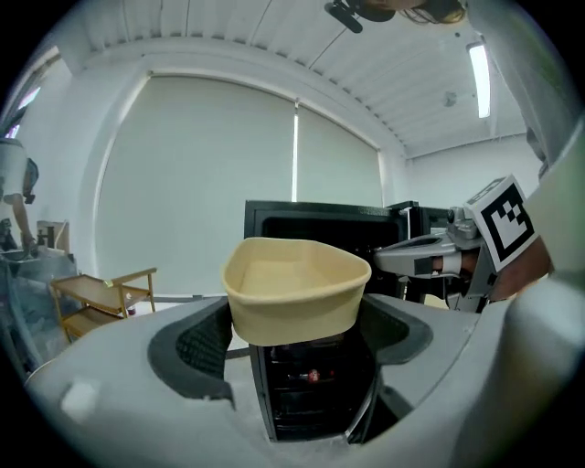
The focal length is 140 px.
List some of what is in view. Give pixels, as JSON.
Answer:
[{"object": "container", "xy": [294, 289]}, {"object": "fridge", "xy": [315, 403]}]

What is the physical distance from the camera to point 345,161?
5.331 ft

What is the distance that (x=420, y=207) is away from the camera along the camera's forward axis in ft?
0.749

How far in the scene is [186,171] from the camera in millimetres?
850

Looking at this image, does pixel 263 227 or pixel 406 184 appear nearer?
pixel 263 227

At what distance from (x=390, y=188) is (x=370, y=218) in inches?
91.27

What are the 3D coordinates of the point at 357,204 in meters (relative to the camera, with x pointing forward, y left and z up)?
(1.742, -0.863, 0.376)

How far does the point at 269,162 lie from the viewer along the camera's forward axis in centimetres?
116.2

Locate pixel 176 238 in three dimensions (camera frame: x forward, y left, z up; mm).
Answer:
(841, 861, -44)

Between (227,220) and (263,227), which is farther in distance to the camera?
(227,220)

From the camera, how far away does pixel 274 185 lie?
1.194 m

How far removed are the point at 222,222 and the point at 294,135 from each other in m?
1.129

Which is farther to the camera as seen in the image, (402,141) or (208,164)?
(402,141)

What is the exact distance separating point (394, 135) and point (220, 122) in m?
2.826

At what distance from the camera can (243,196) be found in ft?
3.515

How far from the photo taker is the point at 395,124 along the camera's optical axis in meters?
1.666

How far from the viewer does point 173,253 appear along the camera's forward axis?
829mm

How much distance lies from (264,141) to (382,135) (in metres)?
1.995
